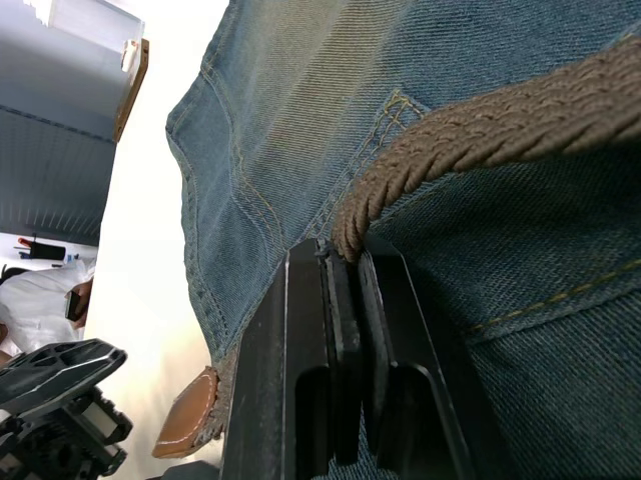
Farther one, the belt at [482, 129] or the spot at [68, 358]? Answer in a sentence.

The farther one is the spot at [68, 358].

Tell me the distance between the camera and the spot at [96, 350]. Tell me briefly.

6.1 inches, roughly.

Please tell me the depth of the spot at [570, 322] as seen from the camera. Answer in a sentence.

I'd say 2.8 inches.

Is the spot at [360, 158] further back in the scene than the spot at [223, 346]?

No

Give the depth of the spot at [542, 438] relative to the camera. Tell me briefly.

2.8 inches.

what depth is the spot at [276, 214] at
Tell me briefly.

Somewhere near 6.6 inches.

Let me check the distance from the belt at [482, 129] to the spot at [96, 350]. Tell me briefly.

Straight line: 6.3 inches.

